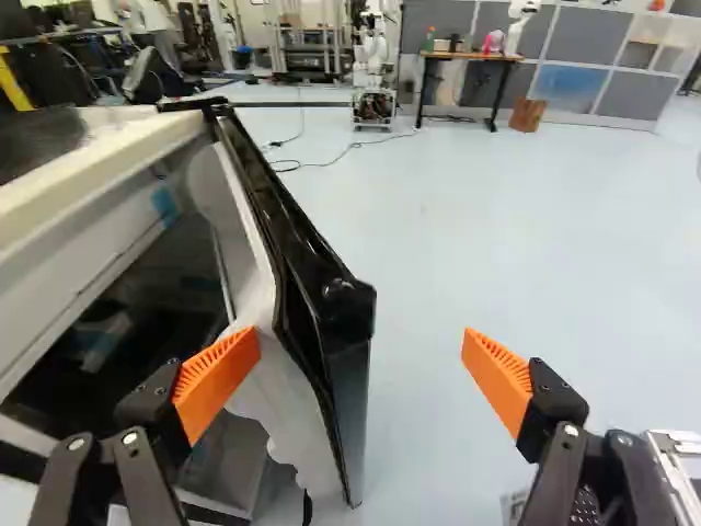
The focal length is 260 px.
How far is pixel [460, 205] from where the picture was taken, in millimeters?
about 1811 mm

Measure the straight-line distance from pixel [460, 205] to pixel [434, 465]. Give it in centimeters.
about 155.8 cm

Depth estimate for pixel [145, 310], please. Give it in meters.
about 0.601 m

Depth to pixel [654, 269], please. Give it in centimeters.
about 137.1 cm

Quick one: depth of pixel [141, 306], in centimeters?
about 60.0 cm

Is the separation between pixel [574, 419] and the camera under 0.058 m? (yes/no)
no

